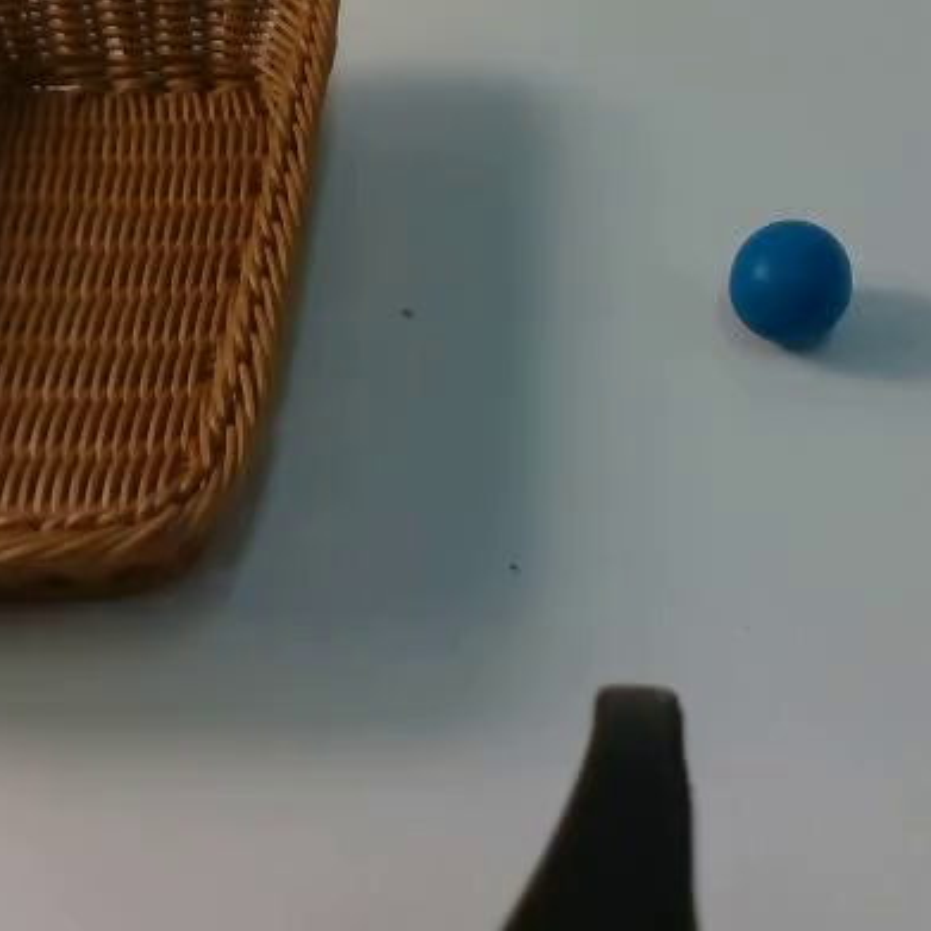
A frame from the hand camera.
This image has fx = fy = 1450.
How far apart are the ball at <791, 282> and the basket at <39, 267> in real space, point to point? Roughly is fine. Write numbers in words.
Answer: two hundred seventy-seven millimetres
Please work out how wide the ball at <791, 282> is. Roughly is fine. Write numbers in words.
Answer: forty-four millimetres
